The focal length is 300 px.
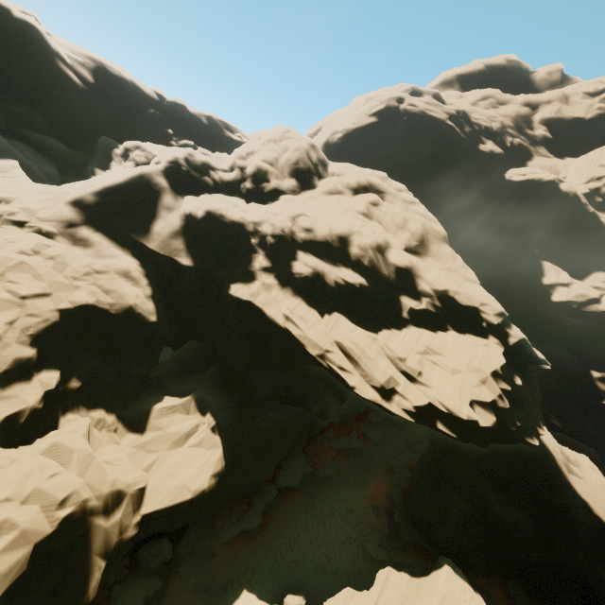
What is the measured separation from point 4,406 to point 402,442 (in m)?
38.5

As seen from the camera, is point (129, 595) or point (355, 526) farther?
point (355, 526)

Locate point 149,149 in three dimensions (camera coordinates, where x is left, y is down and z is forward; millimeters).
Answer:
(18610, -18610, 36875)

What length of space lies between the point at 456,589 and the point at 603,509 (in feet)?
58.9

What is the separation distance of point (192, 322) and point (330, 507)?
1920 cm

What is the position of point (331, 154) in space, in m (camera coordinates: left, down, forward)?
(-6.63, -34.02, 69.56)

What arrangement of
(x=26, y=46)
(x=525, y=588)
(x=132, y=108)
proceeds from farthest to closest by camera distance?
(x=132, y=108), (x=26, y=46), (x=525, y=588)

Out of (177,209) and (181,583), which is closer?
(181,583)

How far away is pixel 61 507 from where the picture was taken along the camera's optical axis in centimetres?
1235

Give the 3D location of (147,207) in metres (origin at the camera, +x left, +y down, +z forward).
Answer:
(13.37, -8.22, 26.17)

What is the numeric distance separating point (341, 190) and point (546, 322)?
45.9 m

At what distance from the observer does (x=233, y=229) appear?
25.2m

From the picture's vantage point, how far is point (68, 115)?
38125 millimetres

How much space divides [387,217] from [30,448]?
25838 mm

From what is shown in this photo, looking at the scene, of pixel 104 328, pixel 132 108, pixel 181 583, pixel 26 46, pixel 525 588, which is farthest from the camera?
pixel 132 108

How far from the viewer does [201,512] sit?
18.4 m

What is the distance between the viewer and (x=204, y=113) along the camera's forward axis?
57.5m

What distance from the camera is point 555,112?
66938mm

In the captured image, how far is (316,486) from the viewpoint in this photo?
2650cm

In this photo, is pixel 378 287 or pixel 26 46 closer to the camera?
pixel 378 287

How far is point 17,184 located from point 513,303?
65485mm

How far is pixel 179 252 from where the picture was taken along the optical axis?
24.5 metres

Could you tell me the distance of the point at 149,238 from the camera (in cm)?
2434
